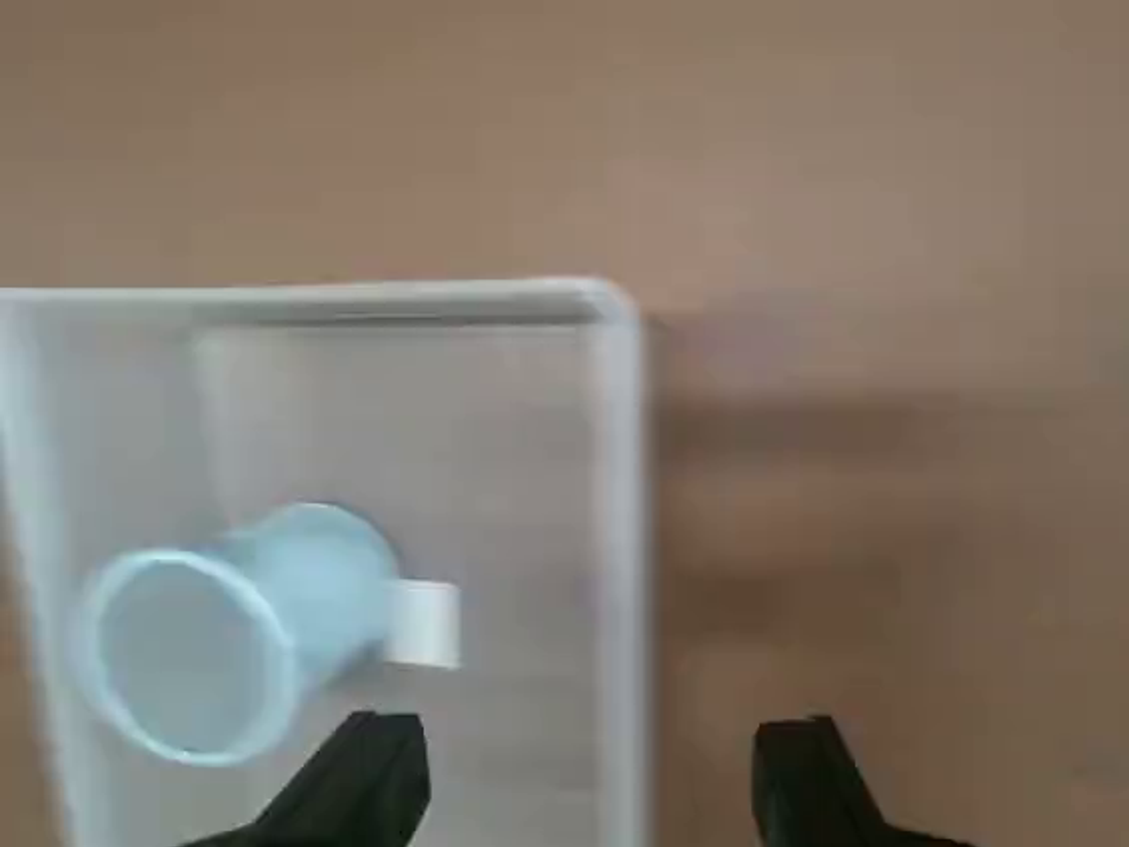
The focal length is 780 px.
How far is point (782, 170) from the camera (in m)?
0.329
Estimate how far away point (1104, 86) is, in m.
0.307
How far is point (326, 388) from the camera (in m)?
0.373
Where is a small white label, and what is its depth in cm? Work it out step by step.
Pixel: (420, 622)
Opposite edges: (390, 620), (460, 627)
Apparent size = sqrt((460 - 390)^2 + (627 - 620)^2) = 70 px
Actual size: about 3.7 cm
Depth = focal length * actual size / apparent size = 780 * 3.7 / 70 = 41.2 cm
